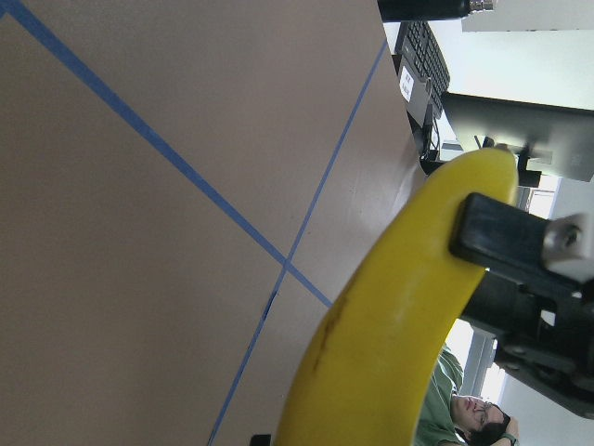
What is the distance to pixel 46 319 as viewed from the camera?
0.968ft

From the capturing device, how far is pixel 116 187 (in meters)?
0.321

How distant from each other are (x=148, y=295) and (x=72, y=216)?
0.100 metres

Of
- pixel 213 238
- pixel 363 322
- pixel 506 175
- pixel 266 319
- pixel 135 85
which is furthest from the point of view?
pixel 266 319

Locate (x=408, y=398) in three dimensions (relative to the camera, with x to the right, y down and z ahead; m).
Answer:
(0.034, 0.052, 0.129)

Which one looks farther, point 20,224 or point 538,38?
point 538,38

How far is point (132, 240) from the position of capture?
1.124ft

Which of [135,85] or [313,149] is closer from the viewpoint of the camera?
[135,85]

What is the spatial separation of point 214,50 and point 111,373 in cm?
28.5

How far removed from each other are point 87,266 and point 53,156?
0.271 feet

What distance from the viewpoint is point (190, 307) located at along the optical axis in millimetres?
416

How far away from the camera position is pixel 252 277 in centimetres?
49.4

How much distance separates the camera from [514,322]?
159mm

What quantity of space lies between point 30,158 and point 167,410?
0.269m

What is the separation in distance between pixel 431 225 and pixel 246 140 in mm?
324

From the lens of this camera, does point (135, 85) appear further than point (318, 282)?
No

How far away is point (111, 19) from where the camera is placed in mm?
293

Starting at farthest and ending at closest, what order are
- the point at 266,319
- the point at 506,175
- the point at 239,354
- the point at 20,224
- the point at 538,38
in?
the point at 538,38 > the point at 266,319 > the point at 239,354 > the point at 20,224 > the point at 506,175

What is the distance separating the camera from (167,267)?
0.380m

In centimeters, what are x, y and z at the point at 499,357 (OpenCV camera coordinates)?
(8.2, 5.4, 17.5)

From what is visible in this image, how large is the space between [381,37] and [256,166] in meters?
0.342

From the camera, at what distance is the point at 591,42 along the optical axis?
1910mm

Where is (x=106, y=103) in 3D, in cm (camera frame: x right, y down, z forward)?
(-13.3, -8.5, 30.1)
